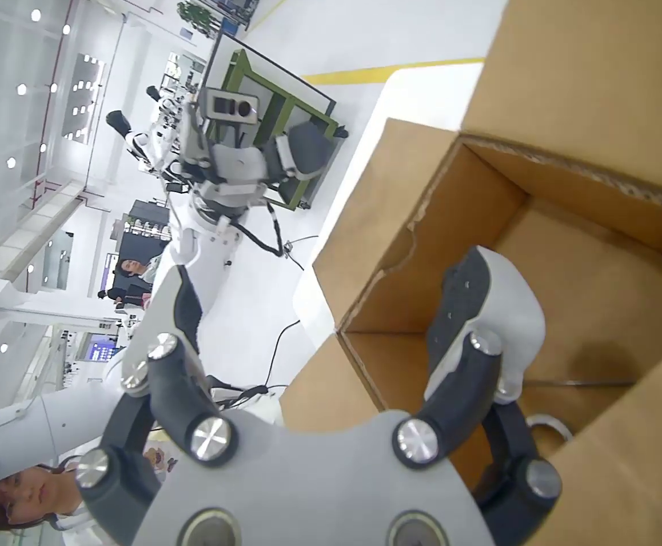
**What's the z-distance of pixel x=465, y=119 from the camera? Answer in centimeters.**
about 20.9 cm

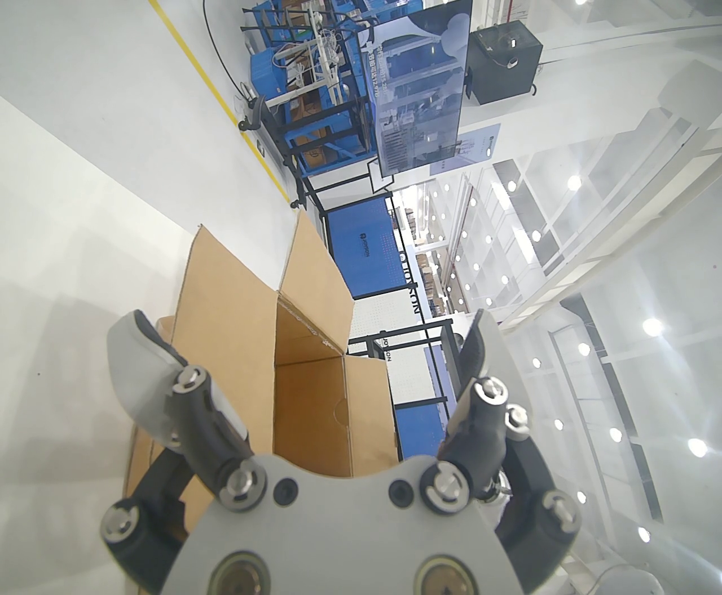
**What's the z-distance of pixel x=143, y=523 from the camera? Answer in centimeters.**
about 6.1 cm

